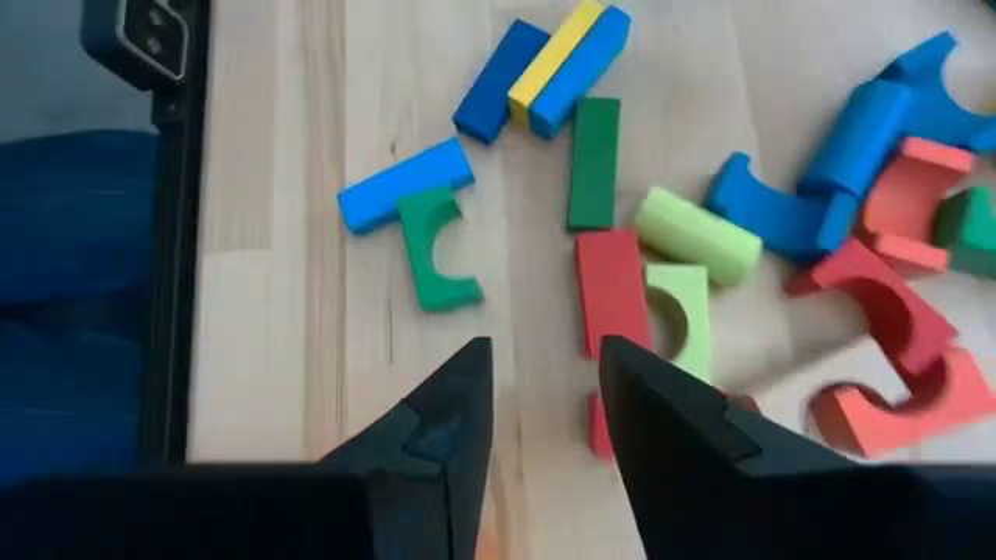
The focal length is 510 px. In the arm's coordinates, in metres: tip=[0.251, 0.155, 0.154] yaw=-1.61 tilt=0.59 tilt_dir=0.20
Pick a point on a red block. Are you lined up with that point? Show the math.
Red block: at (607, 249)
Where the gripper would land: (564, 378)
Error right in the image ≈ 0.023 m
Error up in the image ≈ 0.061 m
Image right, in the arm's axes = (cos(yaw), sin(yaw)) = (cos(-1.61), sin(-1.61)) = (-0.039, -0.999)
Image up, in the arm's axes = (-sin(yaw), cos(yaw)) = (0.999, -0.039)
Move = error right · image right + error up · image up = 0.023 · (-0.039, -0.999) + 0.061 · (0.999, -0.039) = (0.060, -0.025) m
Target = tip + move = (0.251, 0.155) + (0.060, -0.025) = (0.311, 0.130) m
Length of the move = √(0.060² + (-0.025)²) = 0.065 m
Lined up (within 0.02 m)? 0.065 ≥ 0.02, so no
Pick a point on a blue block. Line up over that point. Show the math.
Blue block: at (438, 168)
Where the gripper would land: (564, 378)
Error right in the image ≈ -0.066 m
Error up in the image ≈ 0.112 m
Image right, in the arm's axes = (cos(yaw), sin(yaw)) = (cos(-1.61), sin(-1.61)) = (-0.039, -0.999)
Image up, in the arm's axes = (-sin(yaw), cos(yaw)) = (0.999, -0.039)
Move = error right · image right + error up · image up = -0.066 · (-0.039, -0.999) + 0.112 · (0.999, -0.039) = (0.114, 0.062) m
Target = tip + move = (0.251, 0.155) + (0.114, 0.062) = (0.365, 0.217) m
Length of the move = √(0.114² + 0.062²) = 0.130 m
Lined up before the move (within 0.02 m)? 0.130 ≥ 0.02, so no
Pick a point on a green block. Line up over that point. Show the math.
Green block: at (596, 119)
Where the gripper would land: (564, 378)
Error right in the image ≈ 0.021 m
Error up in the image ≈ 0.138 m
Image right, in the arm's axes = (cos(yaw), sin(yaw)) = (cos(-1.61), sin(-1.61)) = (-0.039, -0.999)
Image up, in the arm's axes = (-sin(yaw), cos(yaw)) = (0.999, -0.039)
Move = error right · image right + error up · image up = 0.021 · (-0.039, -0.999) + 0.138 · (0.999, -0.039) = (0.137, -0.026) m
Target = tip + move = (0.251, 0.155) + (0.137, -0.026) = (0.388, 0.129) m
Length of the move = √(0.137² + (-0.026)²) = 0.139 m
Lined up before the move (within 0.02 m)? 0.139 ≥ 0.02, so no
